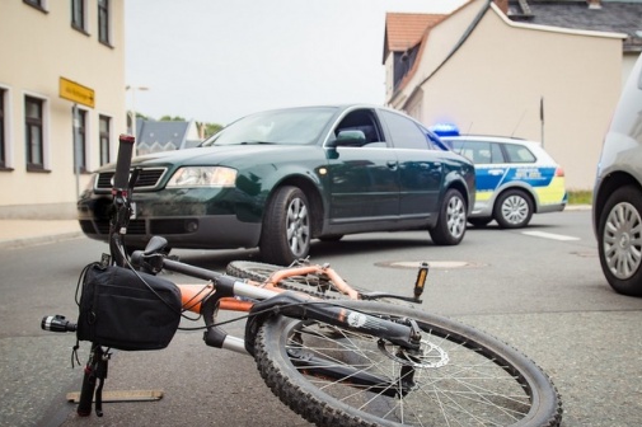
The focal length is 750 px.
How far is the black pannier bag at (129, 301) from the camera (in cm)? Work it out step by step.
Endpoints: (78, 304), (182, 304)
Real size ~ 32.9 cm
Size in pixels = 182 - 78 = 104 px
Distance = focal length * real size / size in pixels = 750 * 32.9 / 104 = 237.3 cm
